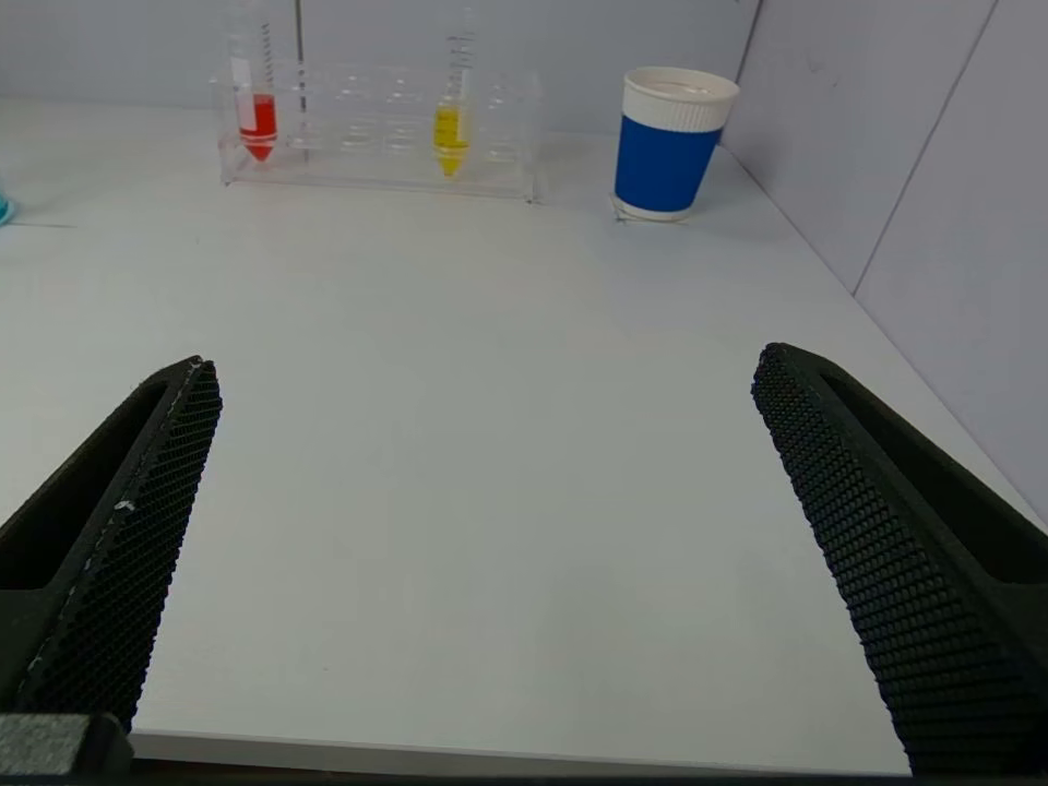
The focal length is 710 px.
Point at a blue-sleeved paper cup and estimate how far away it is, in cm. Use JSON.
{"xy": [676, 102], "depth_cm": 45.7}
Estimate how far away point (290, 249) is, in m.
0.451
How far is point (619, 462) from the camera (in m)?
0.310
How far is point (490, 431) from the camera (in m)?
0.322
